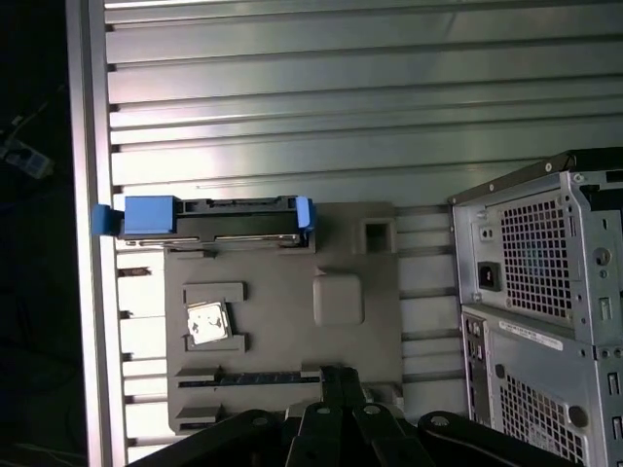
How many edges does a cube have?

A cube has 12 edges.

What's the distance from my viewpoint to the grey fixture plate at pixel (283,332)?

about 14.0 inches

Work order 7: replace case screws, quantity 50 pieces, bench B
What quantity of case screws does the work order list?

The work order lists 50 pieces.

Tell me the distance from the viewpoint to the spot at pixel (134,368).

about 14.2 inches

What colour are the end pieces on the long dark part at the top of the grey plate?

Blue

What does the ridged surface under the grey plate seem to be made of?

Shiny metal

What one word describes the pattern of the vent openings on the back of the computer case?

Grid

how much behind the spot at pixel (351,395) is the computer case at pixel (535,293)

about 5.2 inches

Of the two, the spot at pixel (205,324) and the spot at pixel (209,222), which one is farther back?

the spot at pixel (205,324)

